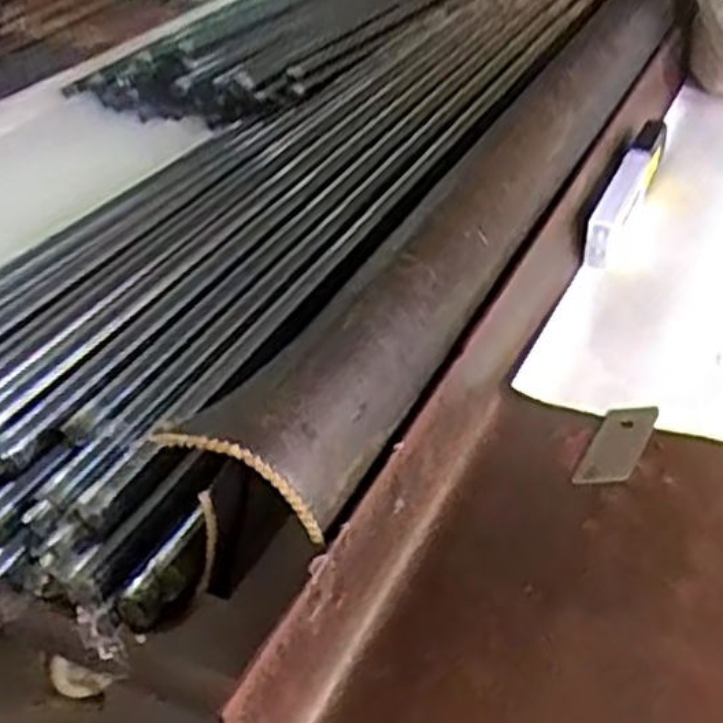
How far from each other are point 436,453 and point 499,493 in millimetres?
27

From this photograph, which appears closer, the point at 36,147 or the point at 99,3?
the point at 36,147

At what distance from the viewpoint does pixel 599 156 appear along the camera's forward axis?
46.3 cm

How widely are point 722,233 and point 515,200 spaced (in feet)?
0.411

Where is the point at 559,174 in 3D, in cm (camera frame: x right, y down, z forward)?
(9.0, -8.4, 42.5)

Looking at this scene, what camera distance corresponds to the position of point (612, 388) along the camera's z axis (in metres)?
0.370

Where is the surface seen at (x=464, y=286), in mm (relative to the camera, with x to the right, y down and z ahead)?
(38, -28, 348)

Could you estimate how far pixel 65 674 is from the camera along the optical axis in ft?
3.677

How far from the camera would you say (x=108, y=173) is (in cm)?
67.4

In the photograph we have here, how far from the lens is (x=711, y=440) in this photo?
13.50 inches

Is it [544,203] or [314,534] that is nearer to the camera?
[314,534]

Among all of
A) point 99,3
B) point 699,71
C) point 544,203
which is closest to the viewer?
point 544,203

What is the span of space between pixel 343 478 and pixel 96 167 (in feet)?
1.523

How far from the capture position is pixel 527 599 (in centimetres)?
28.9

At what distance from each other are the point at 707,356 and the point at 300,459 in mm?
194

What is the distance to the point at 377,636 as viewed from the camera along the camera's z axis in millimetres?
284

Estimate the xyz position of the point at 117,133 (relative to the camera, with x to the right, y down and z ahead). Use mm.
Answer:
(-177, -165, 681)

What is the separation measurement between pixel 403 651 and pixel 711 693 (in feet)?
0.289

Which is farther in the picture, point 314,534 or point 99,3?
point 99,3

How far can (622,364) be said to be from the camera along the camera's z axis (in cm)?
38.0

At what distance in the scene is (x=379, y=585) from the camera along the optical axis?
29.1cm

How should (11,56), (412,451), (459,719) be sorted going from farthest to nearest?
(11,56) > (412,451) > (459,719)
